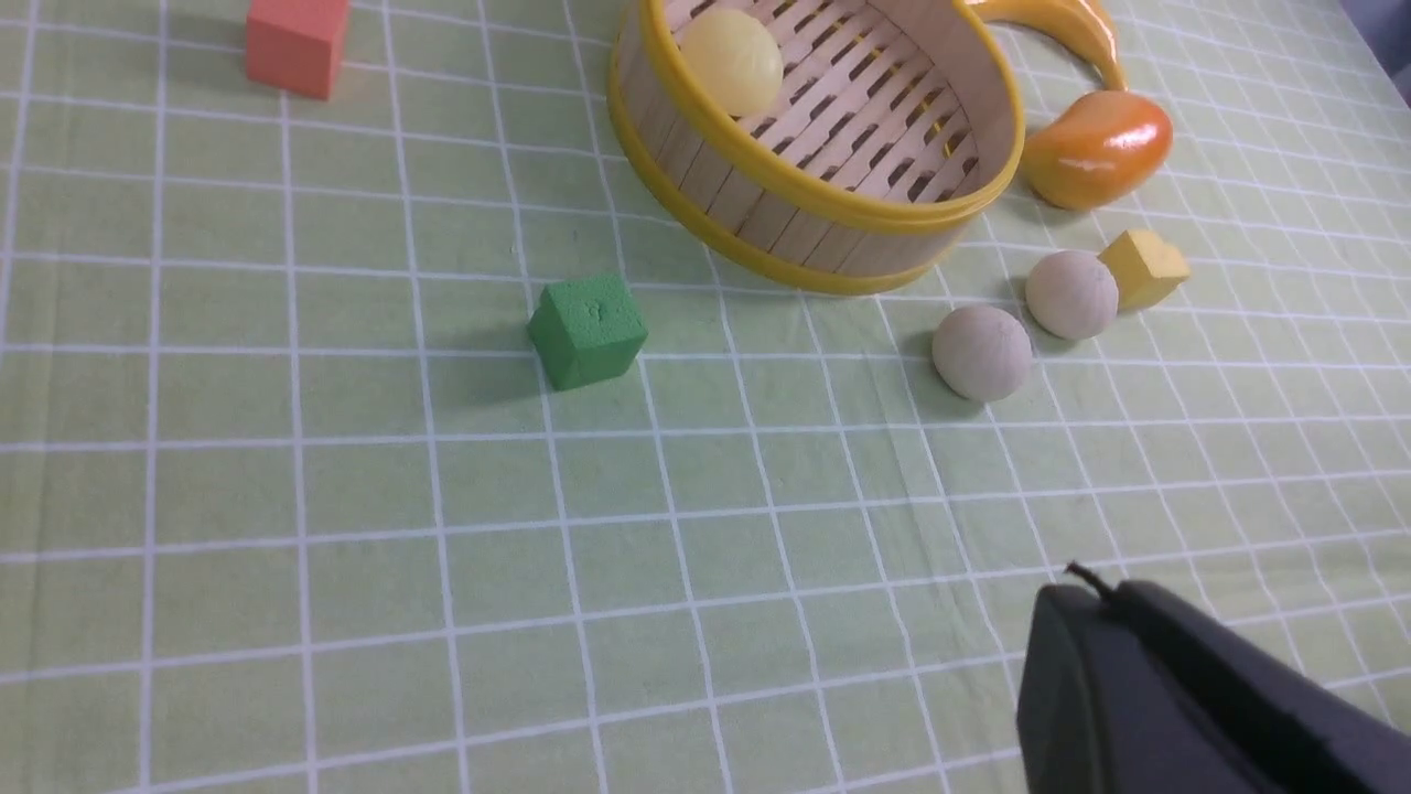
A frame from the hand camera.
Which of the green cube at <585, 323> or the coral-red foam cube at <287, 47> would a right-to-left scan of the image pass over first?
the green cube
If the green cube at <585, 323> drifted to the right in the image and the coral-red foam cube at <287, 47> didn't move, would the two get closer horizontally?
no
Suppose the photo is turned upside down. Does the coral-red foam cube at <287, 47> end up nearer the top than the green cube at <585, 323>?
no
